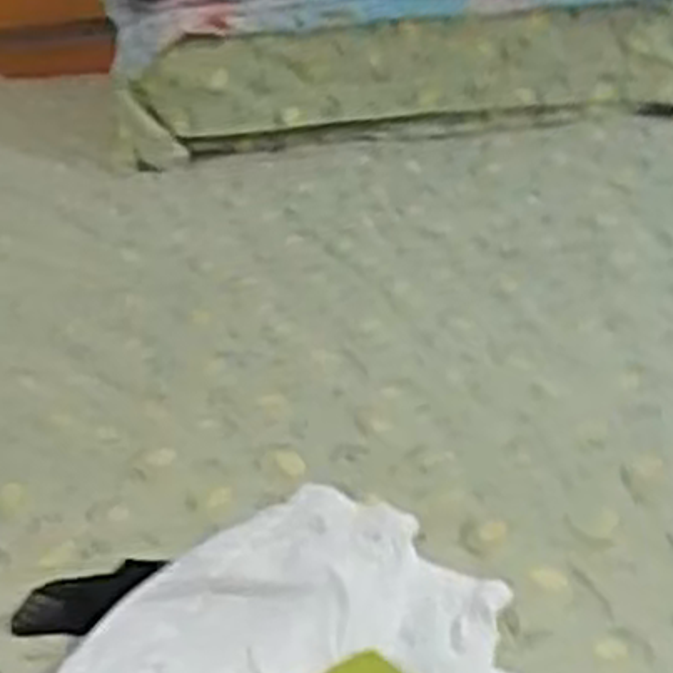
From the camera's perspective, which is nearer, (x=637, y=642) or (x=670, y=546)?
(x=637, y=642)

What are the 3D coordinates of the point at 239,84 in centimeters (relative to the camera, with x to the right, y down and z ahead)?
(-10.9, -28.2, 144.1)

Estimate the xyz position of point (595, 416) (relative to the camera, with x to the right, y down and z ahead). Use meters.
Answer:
(0.193, 0.060, 0.976)

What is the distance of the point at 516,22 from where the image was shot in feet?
4.710

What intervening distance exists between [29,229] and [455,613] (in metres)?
0.727

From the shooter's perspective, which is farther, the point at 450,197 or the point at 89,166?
the point at 89,166

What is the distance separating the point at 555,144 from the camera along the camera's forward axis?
1.413 m

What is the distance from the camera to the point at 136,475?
95.7 centimetres

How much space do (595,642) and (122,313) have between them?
0.604 metres

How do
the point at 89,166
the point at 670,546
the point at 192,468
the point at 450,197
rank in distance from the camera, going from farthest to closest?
the point at 89,166, the point at 450,197, the point at 192,468, the point at 670,546

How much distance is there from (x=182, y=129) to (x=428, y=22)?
0.304 m

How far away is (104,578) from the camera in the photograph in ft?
2.758

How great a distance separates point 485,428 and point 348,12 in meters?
0.598

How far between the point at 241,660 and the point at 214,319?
0.431m

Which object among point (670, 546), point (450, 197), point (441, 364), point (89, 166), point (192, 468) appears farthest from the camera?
point (89, 166)

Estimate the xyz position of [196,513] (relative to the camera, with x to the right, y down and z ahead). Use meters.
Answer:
(-0.098, 0.124, 0.896)

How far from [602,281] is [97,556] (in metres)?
0.543

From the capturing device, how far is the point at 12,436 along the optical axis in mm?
1022

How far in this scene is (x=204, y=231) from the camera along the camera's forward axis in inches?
51.87

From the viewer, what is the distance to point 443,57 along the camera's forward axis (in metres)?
1.443

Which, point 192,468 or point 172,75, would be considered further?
point 172,75

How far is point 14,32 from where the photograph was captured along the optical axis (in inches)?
68.85

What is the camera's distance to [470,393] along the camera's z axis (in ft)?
3.354
